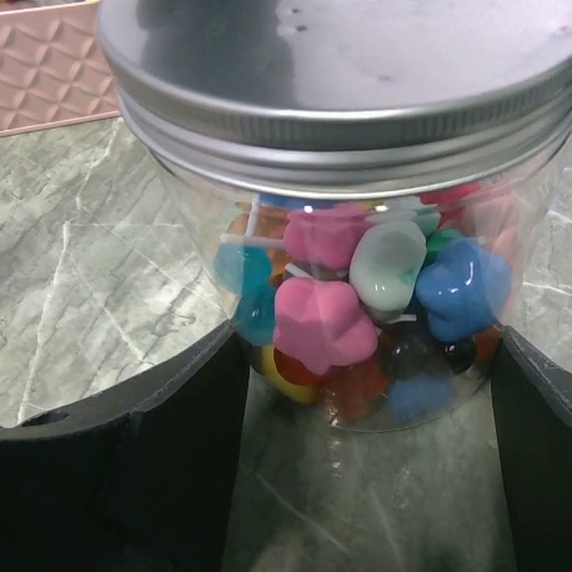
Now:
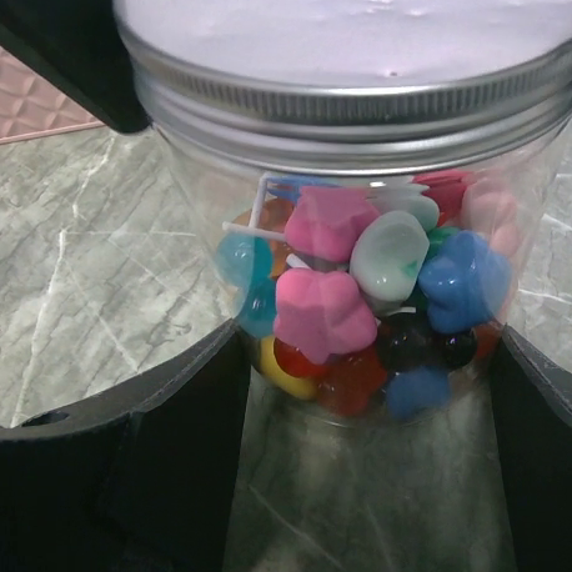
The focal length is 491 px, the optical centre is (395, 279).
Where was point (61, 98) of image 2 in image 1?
[63, 90]
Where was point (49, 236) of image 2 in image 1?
[52, 228]
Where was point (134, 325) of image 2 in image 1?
[139, 316]
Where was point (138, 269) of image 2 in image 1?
[141, 260]
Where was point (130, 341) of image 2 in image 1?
[135, 332]
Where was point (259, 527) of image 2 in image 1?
[265, 513]
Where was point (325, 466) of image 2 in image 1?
[330, 453]
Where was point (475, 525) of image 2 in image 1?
[477, 510]
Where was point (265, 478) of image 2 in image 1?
[271, 466]
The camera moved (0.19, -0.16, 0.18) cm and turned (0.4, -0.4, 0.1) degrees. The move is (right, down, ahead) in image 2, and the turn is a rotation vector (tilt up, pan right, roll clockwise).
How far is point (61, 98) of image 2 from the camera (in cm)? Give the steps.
Same point in image 1: (63, 90)
Lens distortion: small
Without the rotation = (63, 90) rotated by (-0.4, 0.4, -0.1) degrees = (69, 95)
Disparity in x = 69 - 61 = 8 px, too small to triangulate
Depth by eye ≈ 21.5 cm
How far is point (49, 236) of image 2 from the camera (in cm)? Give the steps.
Same point in image 1: (52, 228)
Lens distortion: small
Without the rotation = (52, 228) rotated by (-0.4, 0.4, -0.1) degrees = (57, 232)
Disparity in x = 57 - 49 = 8 px, too small to triangulate
Depth by eye ≈ 18.3 cm
